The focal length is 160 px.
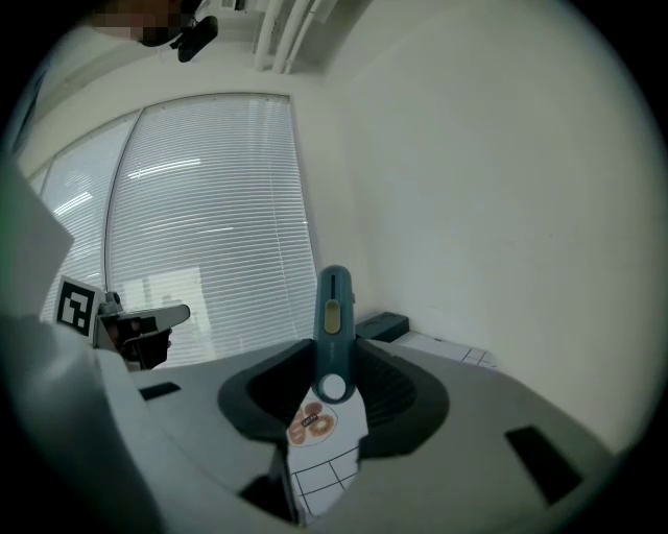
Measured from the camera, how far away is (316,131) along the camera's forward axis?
31.95 inches

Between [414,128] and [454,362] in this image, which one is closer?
[454,362]

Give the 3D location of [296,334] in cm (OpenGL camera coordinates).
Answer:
(-18.3, -33.3, -71.2)

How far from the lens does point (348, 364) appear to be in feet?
0.31

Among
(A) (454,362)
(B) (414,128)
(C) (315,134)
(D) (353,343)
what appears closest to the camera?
(A) (454,362)

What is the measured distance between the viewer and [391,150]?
1.827ft

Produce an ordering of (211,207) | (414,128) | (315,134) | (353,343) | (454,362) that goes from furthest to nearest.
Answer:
(315,134)
(211,207)
(414,128)
(353,343)
(454,362)

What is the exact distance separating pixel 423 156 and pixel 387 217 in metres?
0.29

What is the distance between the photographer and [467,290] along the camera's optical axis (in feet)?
1.33

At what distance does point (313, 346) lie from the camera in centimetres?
10.1

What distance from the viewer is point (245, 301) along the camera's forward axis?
0.64 meters

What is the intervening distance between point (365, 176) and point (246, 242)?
662 mm

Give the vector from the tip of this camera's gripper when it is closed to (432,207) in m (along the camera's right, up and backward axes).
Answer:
(0.340, 0.251, -0.364)

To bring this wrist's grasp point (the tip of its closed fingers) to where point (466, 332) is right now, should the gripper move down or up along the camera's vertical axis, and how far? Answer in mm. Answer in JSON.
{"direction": "down", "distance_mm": 171}

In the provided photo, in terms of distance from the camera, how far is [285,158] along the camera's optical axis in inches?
29.75

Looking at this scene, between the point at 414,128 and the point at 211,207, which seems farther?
the point at 211,207

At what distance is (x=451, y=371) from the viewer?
0.178 ft

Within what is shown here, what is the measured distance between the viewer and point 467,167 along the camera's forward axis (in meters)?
0.33

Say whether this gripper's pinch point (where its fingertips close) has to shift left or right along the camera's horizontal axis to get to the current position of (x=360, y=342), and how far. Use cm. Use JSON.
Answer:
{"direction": "right", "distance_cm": 2.4}

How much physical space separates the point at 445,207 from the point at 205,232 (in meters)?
0.95

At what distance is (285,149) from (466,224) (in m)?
0.94

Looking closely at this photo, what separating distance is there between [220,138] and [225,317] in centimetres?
94.3

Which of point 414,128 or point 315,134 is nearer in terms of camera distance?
point 414,128

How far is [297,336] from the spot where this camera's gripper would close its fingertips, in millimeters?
694

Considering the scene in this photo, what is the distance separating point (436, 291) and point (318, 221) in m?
0.61

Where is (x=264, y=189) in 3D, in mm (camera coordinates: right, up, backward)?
(-352, 380, -706)

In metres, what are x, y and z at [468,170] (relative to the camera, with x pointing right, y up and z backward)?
(0.387, 0.275, -0.335)
